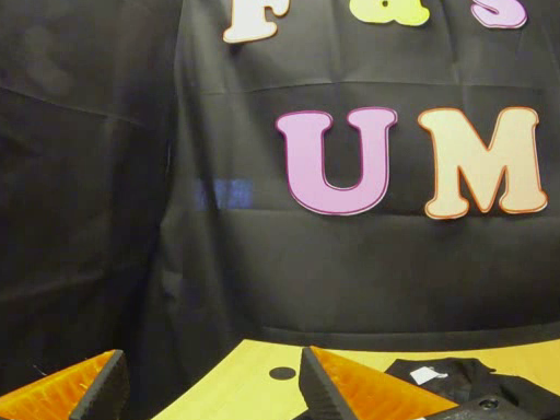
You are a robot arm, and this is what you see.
which one closer to camera, the point at [423, 78] or the point at [212, 38]? Answer in JSON.
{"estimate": "point at [423, 78]"}
Let me know whether the table at [218, 412] is farther from the camera than 0.9 m. Answer in JSON.
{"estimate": false}
Find the distance between the point at [240, 90] and the table at [218, 412]. (Unit: meters) Answer in JSON.
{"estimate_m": 0.90}
What's the camera depth reading for the point at [125, 191] (meters)? Answer in JSON.
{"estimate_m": 0.73}
How far away from the viewer does the point at [194, 168] sit (meters)? Answer in JSON.
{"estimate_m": 0.97}
Estimate how far from the lens the point at [142, 7] is. (Unit: meters) Answer in JSON.
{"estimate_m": 0.81}
